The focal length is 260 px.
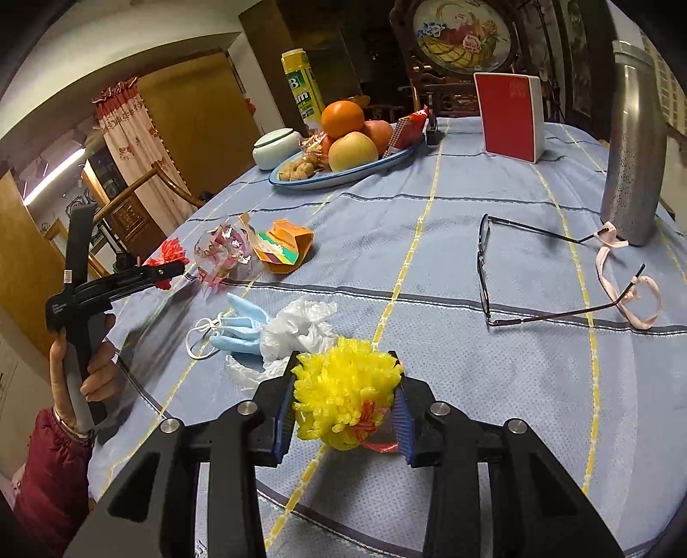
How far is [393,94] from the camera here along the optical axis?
270.4cm

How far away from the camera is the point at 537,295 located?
0.152 m

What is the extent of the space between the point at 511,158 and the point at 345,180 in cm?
26.5

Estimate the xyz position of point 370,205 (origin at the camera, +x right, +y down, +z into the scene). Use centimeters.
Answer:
(3.0, -10.2, 30.3)

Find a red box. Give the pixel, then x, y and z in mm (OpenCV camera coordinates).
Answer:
(509, 116), at (238, -253, 264)

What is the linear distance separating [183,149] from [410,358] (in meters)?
2.182

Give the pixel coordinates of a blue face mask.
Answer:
(241,329)

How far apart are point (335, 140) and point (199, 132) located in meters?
1.956

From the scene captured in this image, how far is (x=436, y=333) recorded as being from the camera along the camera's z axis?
0.532 ft

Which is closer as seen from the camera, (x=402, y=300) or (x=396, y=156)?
(x=402, y=300)

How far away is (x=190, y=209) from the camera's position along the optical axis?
165.3cm

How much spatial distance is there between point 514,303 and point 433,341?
0.065m

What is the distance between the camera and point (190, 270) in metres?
0.335

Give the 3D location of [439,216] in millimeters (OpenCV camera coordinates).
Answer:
(96, -76, 250)

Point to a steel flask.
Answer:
(636, 146)

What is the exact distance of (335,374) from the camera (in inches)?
3.94

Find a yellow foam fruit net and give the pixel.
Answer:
(344, 389)

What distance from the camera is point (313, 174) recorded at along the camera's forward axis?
1.471ft

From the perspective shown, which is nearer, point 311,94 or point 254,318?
point 254,318

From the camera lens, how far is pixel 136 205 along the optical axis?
0.838 meters

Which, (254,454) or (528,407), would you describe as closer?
(254,454)
